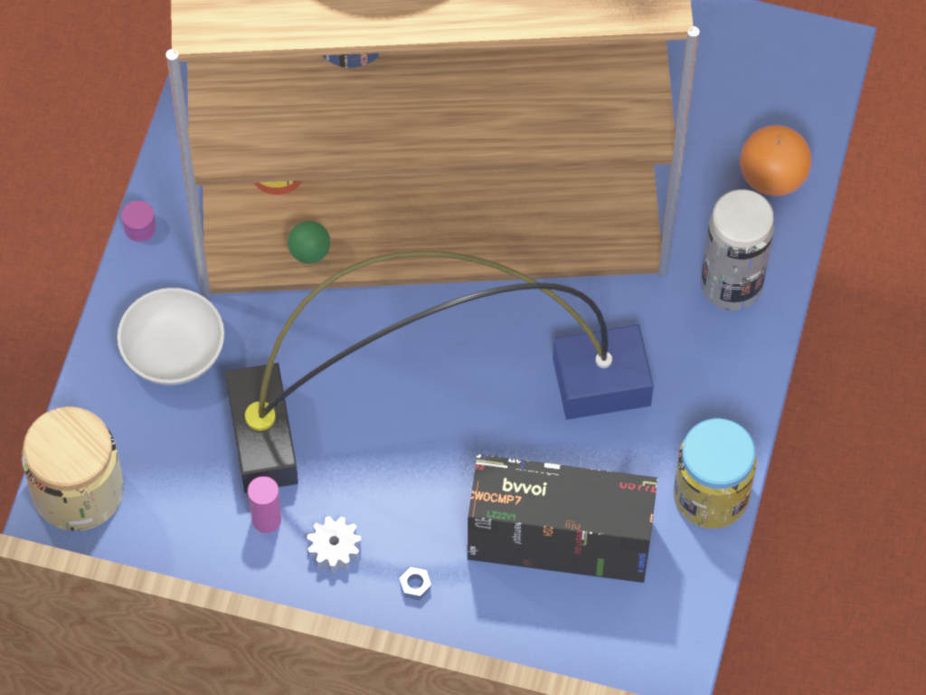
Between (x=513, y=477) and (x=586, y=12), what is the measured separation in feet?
1.486

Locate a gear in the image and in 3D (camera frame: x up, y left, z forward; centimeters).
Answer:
(331, 552), at (-19.3, 12.4, 306.3)

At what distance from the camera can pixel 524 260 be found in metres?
3.216

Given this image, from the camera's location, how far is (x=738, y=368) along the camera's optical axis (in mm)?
3177

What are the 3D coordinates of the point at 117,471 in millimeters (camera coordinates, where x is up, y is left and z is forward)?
(-117, 326, 3054)

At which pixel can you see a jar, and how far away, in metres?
[737,250], 3.094 metres

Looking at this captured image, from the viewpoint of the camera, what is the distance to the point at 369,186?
3253mm

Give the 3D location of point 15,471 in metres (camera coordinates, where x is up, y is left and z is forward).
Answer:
(-0.154, 0.553, 4.012)

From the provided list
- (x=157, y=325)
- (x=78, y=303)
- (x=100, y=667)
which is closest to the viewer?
(x=100, y=667)

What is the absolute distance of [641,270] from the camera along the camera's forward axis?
321.6 centimetres

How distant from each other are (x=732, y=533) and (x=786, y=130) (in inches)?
16.51

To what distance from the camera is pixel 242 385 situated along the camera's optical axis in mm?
3114

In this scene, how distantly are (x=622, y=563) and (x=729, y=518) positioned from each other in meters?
0.118

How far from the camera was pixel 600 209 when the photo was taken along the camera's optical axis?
3.243 meters

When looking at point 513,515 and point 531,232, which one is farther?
point 531,232

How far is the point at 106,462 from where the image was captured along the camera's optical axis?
301.6 cm

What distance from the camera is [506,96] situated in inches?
120.05

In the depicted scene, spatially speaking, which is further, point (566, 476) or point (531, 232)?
point (531, 232)

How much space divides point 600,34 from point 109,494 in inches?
25.75
